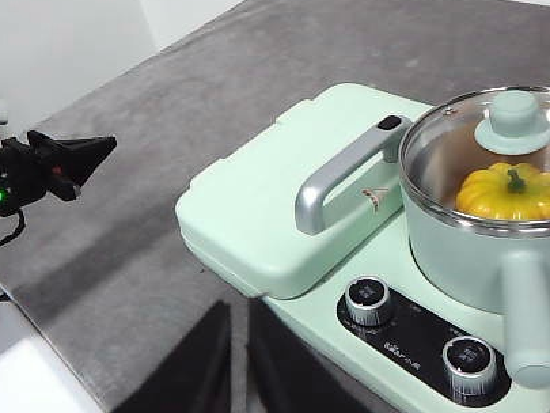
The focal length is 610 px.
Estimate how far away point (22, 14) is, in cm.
156.8
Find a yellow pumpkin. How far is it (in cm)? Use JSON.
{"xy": [501, 192], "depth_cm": 46.1}
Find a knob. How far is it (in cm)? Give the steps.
Location: (368, 298)
Edge pixels: (365, 278), (372, 326)
Size in pixels = √((372 − 365)² + (326 − 278)²) = 49 px
True size ≈ 3.6 cm
Distance = focal length × true size ÷ size in pixels = 610 × 3.6 ÷ 49 = 44.8 cm
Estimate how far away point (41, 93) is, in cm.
167.6
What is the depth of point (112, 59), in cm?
178.0
